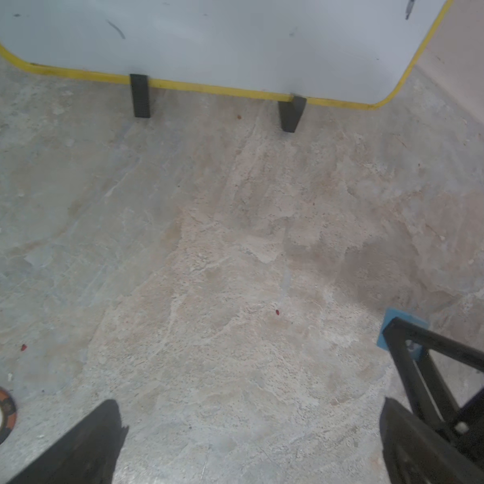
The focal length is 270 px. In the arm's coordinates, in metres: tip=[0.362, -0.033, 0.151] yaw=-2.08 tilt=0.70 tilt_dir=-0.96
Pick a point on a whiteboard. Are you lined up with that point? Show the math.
Whiteboard: pixel (324, 49)
Where the gripper would land, going straight down: (195, 345)
Error right in the image ≈ 0.093 m
Error up in the image ≈ 0.231 m
Image right, in the arm's axes = (cos(yaw), sin(yaw)) = (cos(-2.08), sin(-2.08)) = (-0.487, -0.873)
Image up, in the arm's axes = (-sin(yaw), cos(yaw)) = (0.873, -0.487)
Move = error right * image right + error up * image up = 0.093 * (-0.487, -0.873) + 0.231 * (0.873, -0.487) = (0.156, -0.194) m
Goal = tip + move = (0.362, -0.033) + (0.156, -0.194) = (0.518, -0.227) m
Length of the move = sqrt(0.156^2 + (-0.194)^2) = 0.249 m
Lined up (within 0.02 m)? 0.249 >= 0.02, so no
